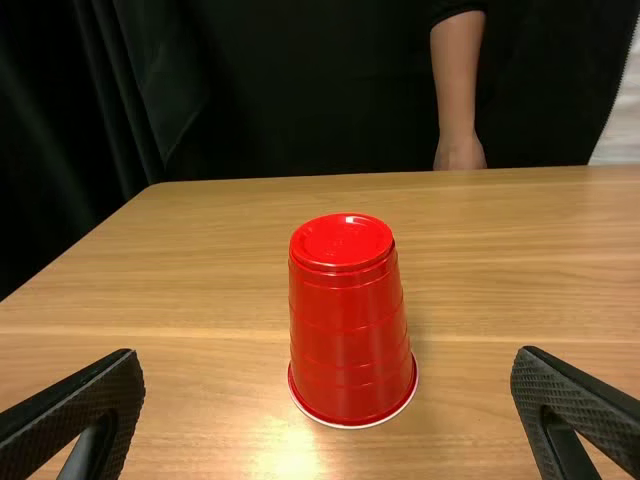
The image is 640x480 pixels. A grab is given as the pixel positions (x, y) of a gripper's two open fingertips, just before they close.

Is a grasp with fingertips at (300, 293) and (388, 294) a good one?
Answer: No

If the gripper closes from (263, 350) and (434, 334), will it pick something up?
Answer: No

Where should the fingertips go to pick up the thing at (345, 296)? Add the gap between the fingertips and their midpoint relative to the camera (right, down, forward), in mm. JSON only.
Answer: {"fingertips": [[271, 296], [418, 285]], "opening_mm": 89, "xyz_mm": [12, 32, 236]}

